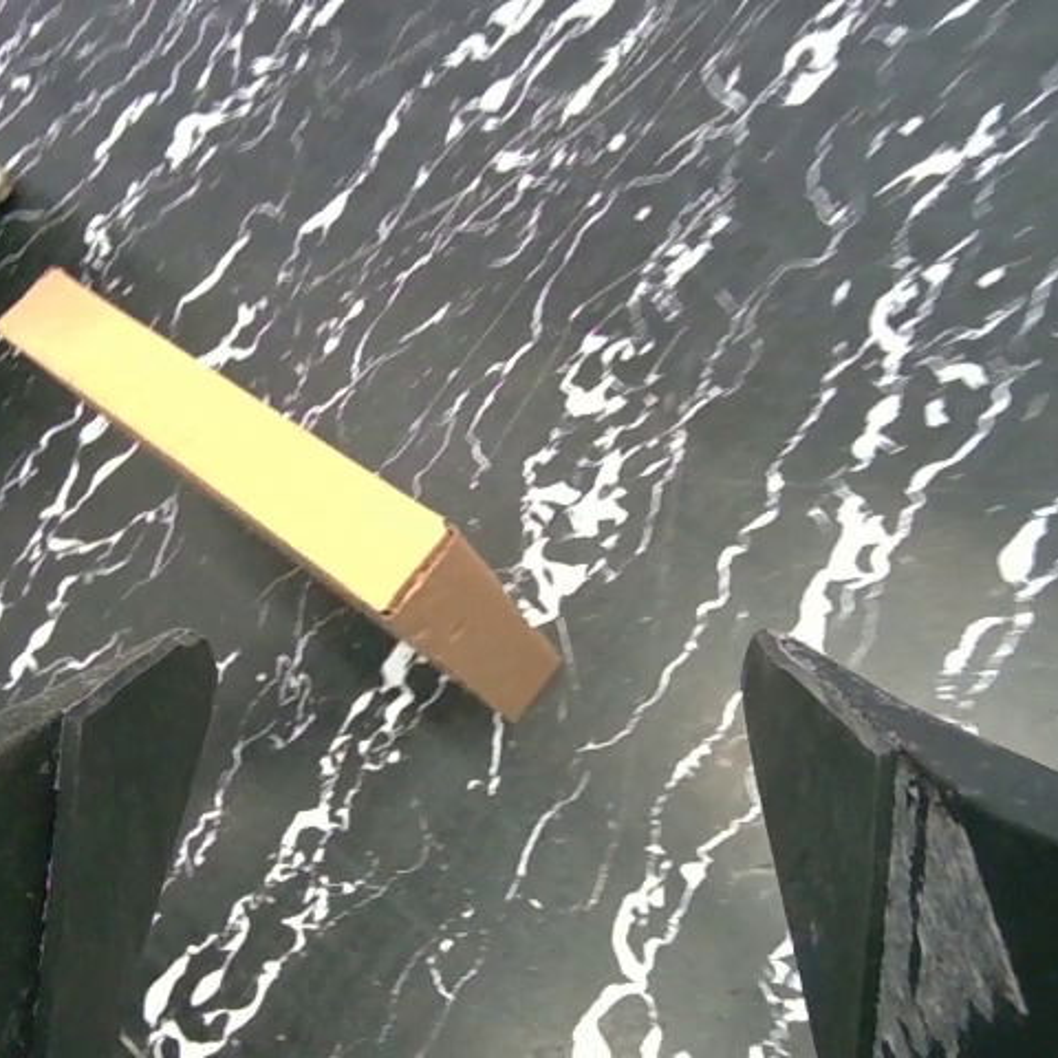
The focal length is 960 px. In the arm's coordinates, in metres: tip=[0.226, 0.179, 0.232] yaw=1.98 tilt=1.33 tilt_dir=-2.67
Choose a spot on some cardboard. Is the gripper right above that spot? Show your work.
Cardboard: at (336, 516)
Spot straight below the gripper: (662, 841)
Gap right in the image ≈ -0.067 m
Gap up in the image ≈ 0.074 m
Image right, in the arm's axes = (cos(yaw), sin(yaw)) = (cos(1.98), sin(1.98)) = (-0.398, 0.917)
Image up, in the arm's axes = (-sin(yaw), cos(yaw)) = (-0.917, -0.398)
Move = gap right × image right + gap up × image up = -0.067 × (-0.398, 0.917) + 0.074 × (-0.917, -0.398) = (-0.041, -0.091) m
Target = tip + move = (0.226, 0.179) + (-0.041, -0.091) = (0.185, 0.088) m
Distance to move = √((-0.041)² + (-0.091)²) = 0.100 m
Lined up (within 0.02 m)? 0.100 ≥ 0.02, so no
